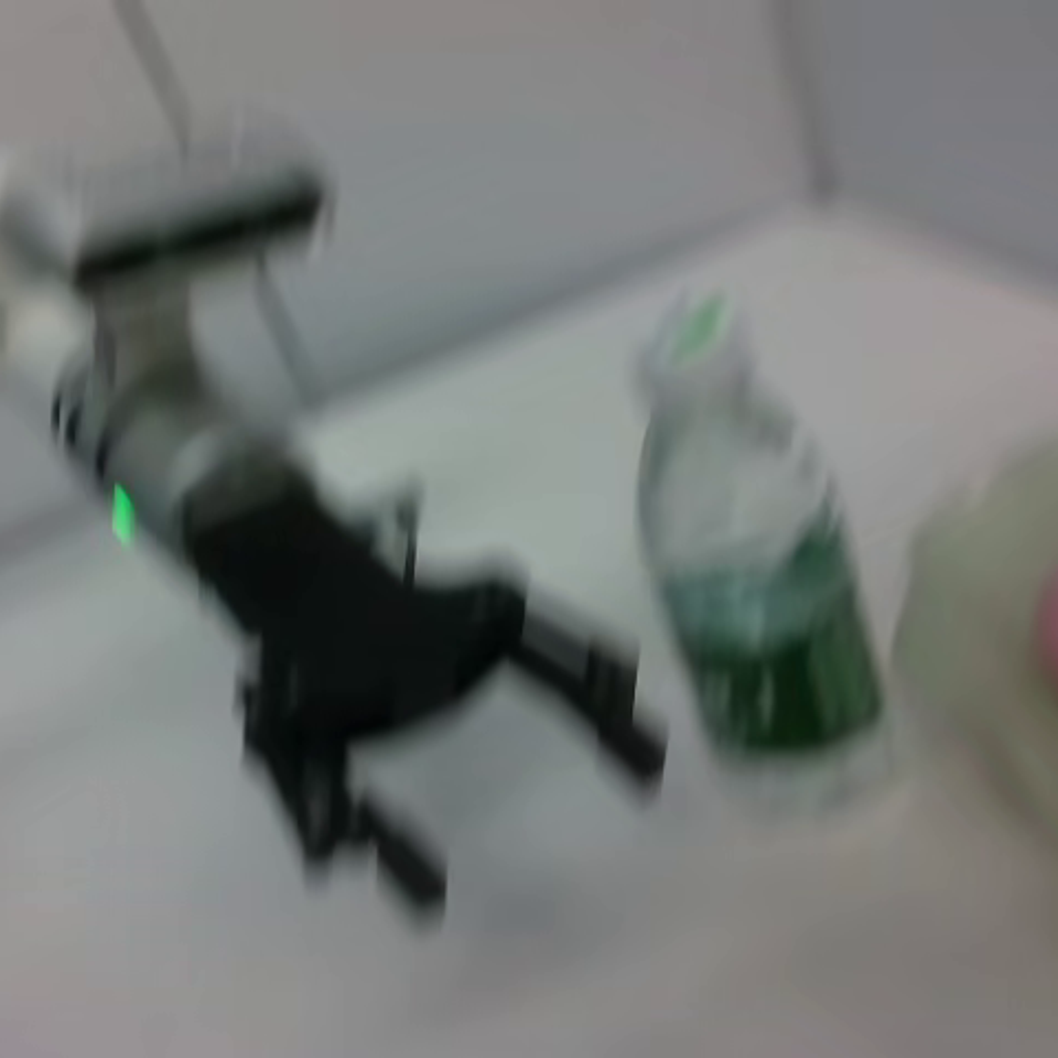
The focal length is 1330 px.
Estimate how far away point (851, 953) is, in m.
0.383
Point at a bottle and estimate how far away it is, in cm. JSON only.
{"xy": [737, 501], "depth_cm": 37.8}
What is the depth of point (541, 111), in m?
0.797
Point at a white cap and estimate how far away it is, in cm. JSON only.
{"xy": [693, 358], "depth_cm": 36.1}
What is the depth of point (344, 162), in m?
0.798
